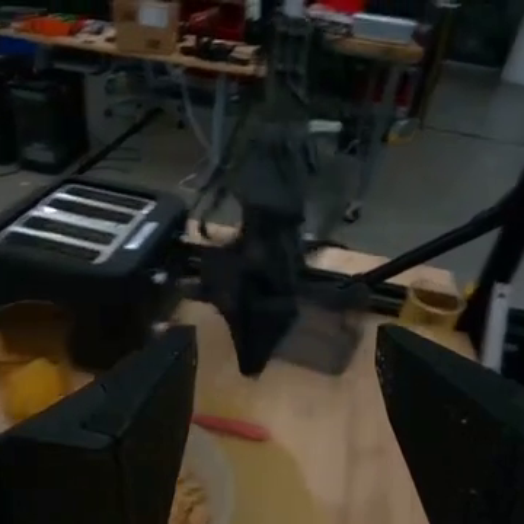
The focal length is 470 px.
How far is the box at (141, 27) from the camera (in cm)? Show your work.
True size ~ 36.2 cm
Edge pixels: (115, 27), (178, 27)
Apparent size = 178 - 115 = 63 px
Depth = focal length * true size / apparent size = 470 * 36.2 / 63 = 270.1 cm
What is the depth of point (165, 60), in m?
2.79
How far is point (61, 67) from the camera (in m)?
3.14
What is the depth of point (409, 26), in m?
2.43
